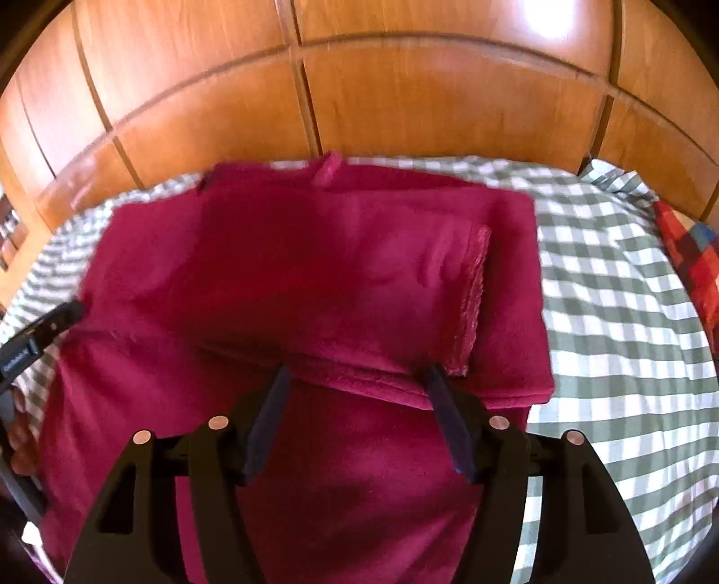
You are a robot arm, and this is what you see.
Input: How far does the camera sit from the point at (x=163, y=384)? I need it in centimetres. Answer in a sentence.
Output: From the viewpoint of this photo, the point at (x=163, y=384) is 14.0 centimetres away.
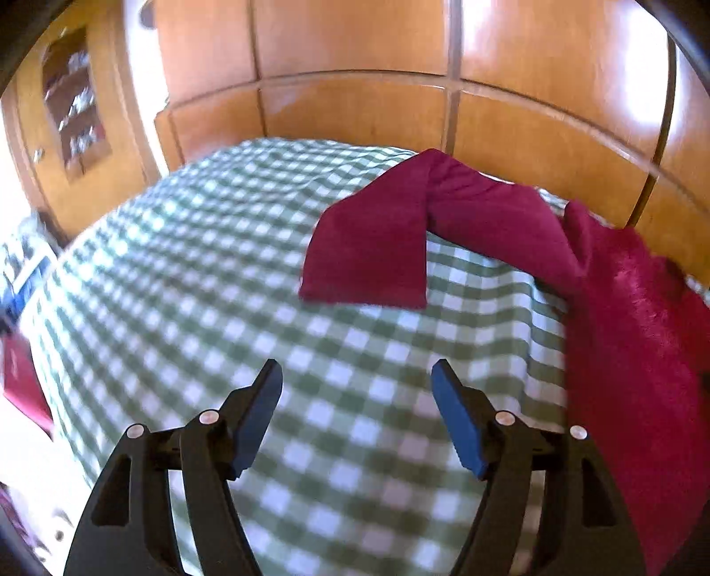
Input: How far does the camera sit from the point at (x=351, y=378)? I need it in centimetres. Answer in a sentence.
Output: From the viewpoint of this photo, the point at (x=351, y=378) is 16.1 centimetres away.
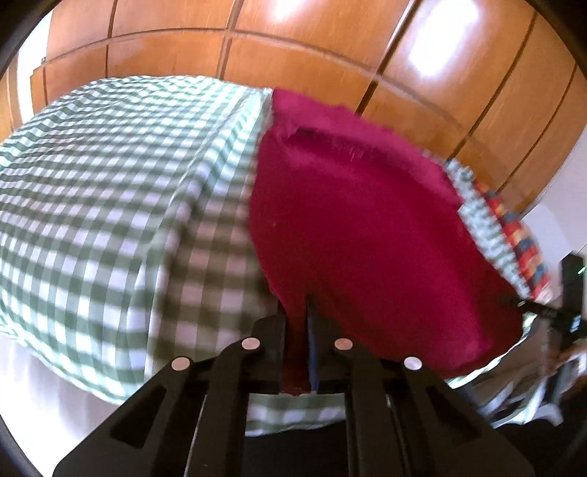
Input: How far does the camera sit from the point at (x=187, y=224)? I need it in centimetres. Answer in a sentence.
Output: From the viewpoint of this photo, the point at (x=187, y=224) is 17.2 centimetres away.
